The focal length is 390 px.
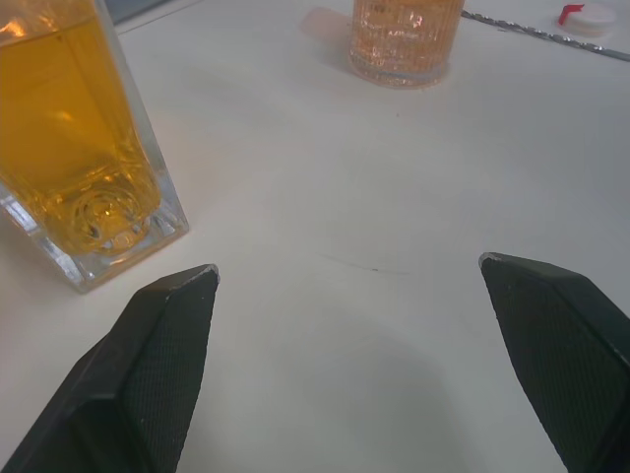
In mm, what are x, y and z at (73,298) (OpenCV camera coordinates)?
(-99, 26, 156)

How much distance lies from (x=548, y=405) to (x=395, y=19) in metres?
0.219

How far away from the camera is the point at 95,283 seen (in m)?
0.159

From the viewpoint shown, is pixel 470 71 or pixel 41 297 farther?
pixel 470 71

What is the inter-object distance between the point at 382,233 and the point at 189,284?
11.2cm

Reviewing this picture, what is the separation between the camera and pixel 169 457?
6.8 cm

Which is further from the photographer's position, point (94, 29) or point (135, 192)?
point (135, 192)

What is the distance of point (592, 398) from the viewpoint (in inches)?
2.48

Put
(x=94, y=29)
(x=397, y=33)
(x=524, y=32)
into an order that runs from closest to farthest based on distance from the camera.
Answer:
(x=94, y=29) < (x=397, y=33) < (x=524, y=32)

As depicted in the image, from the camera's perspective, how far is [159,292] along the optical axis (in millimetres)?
76

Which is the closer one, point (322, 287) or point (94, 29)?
point (94, 29)

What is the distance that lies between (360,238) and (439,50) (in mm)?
148

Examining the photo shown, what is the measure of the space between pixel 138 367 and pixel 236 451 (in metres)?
0.072

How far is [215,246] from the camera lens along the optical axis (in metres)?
0.175

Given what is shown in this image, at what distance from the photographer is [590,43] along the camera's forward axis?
293mm

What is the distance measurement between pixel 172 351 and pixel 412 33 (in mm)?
228

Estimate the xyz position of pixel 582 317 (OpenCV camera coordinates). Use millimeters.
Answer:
(46, 14, 65)

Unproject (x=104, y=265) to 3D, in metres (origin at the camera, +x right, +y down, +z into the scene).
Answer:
(-0.086, 0.013, 0.157)

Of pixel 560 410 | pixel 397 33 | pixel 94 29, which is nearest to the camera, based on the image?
pixel 560 410

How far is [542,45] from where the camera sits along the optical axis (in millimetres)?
292

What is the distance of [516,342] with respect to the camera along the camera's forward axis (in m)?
0.086

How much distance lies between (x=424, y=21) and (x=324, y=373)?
0.205 metres

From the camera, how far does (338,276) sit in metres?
0.164
